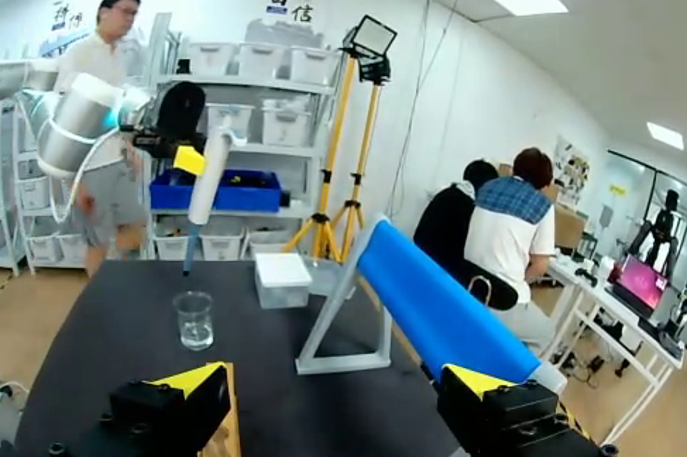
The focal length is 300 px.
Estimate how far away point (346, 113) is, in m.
2.159
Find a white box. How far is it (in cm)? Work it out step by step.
Location: (281, 272)
Edges: (256, 281), (311, 281)
Apparent size = 311 - 256 = 55 px
Physical size ≈ 11.2 cm
Depth = focal length × physical size / apparent size = 300 × 11.2 / 55 = 61.1 cm
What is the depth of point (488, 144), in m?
2.709
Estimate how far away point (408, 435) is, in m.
0.377
